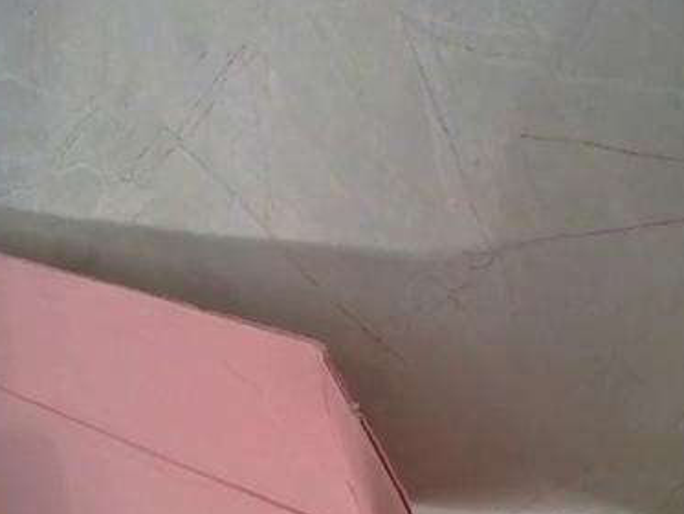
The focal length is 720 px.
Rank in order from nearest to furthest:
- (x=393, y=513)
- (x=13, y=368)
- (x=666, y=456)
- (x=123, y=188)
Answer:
(x=666, y=456), (x=393, y=513), (x=123, y=188), (x=13, y=368)

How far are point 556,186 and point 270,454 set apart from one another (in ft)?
0.243

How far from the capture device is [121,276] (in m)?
0.156

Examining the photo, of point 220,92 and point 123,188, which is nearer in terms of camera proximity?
point 220,92

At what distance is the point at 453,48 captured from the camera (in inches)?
4.06

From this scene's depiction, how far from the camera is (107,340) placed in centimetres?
16.0

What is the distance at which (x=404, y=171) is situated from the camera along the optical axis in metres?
0.110

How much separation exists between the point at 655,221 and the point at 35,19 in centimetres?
13.5

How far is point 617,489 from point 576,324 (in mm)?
24

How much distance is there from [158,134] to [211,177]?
1.6 cm

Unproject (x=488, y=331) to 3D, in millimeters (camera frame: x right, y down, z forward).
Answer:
(22, 11, 105)

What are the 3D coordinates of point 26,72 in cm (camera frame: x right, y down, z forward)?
(-7.0, -4.0, 16.6)

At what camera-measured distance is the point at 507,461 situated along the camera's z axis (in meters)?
0.106

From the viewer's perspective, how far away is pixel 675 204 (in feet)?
0.287

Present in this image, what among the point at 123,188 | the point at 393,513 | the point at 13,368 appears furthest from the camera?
the point at 13,368

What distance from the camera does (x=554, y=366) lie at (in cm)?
10.0

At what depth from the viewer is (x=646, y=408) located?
92mm

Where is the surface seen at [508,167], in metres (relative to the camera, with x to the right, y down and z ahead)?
(0.023, -0.012, 0.100)

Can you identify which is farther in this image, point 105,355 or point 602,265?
point 105,355

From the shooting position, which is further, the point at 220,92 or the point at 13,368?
the point at 13,368

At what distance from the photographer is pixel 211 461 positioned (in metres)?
0.145

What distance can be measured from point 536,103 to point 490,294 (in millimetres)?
27
